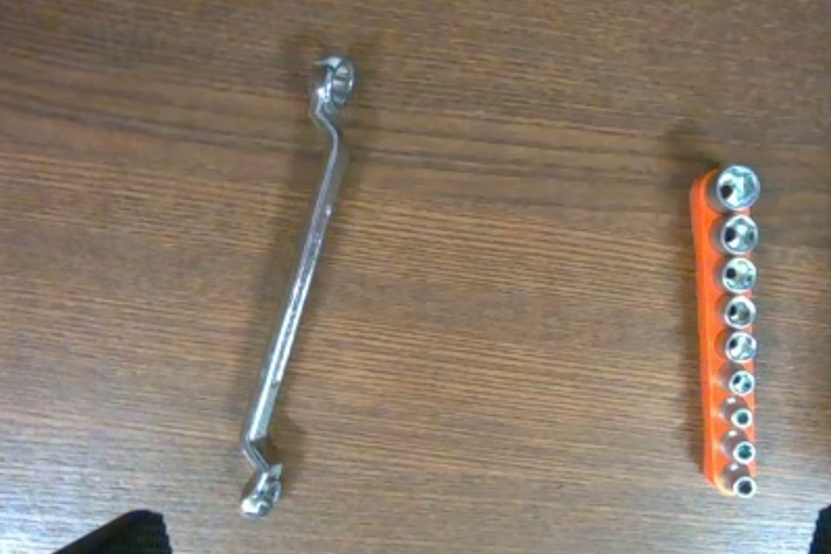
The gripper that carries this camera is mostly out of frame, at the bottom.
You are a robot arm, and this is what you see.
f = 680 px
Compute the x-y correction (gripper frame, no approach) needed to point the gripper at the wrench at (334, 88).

left 56 mm; up 36 mm

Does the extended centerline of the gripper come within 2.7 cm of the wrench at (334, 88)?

no

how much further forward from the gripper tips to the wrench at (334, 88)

about 176 mm

